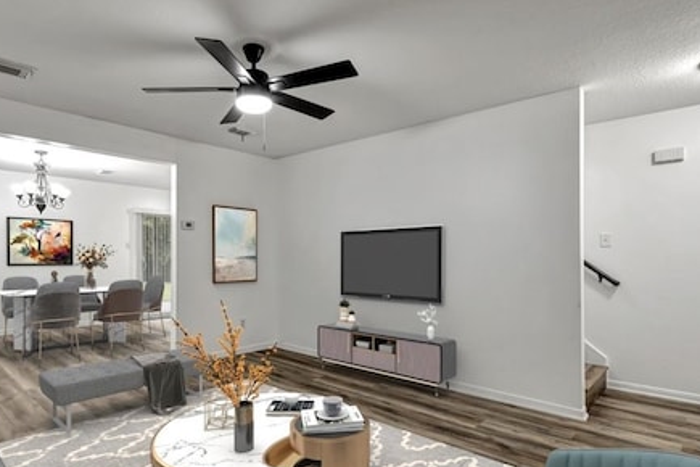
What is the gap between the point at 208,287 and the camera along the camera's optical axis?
16.5ft

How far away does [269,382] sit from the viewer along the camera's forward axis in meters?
4.17

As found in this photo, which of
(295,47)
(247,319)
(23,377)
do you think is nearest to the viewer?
(295,47)

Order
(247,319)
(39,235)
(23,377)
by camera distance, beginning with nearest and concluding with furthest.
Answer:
(23,377), (247,319), (39,235)

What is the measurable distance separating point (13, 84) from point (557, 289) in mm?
4636

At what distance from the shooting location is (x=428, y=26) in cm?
272

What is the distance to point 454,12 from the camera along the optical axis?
8.50 feet

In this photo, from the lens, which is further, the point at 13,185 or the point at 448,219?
the point at 13,185

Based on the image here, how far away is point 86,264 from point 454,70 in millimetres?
6048

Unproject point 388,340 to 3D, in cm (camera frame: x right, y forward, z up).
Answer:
(36, 438, -108)

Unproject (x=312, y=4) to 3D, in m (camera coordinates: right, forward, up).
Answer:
(-0.22, 2.37, 1.20)

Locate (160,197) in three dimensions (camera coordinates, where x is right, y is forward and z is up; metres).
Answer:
(-3.89, 8.39, 0.73)

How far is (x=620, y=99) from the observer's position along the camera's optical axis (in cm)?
411

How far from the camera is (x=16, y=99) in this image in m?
3.38

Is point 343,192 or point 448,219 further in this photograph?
point 343,192

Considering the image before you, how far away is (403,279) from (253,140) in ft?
7.61

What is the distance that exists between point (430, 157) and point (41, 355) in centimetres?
514

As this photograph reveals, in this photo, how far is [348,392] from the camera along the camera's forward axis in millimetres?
4044

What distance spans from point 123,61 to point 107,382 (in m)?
2.34

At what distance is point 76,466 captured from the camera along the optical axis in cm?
235

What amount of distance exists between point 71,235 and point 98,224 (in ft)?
1.74

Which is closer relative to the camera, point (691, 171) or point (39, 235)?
point (691, 171)

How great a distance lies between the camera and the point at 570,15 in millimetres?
2721
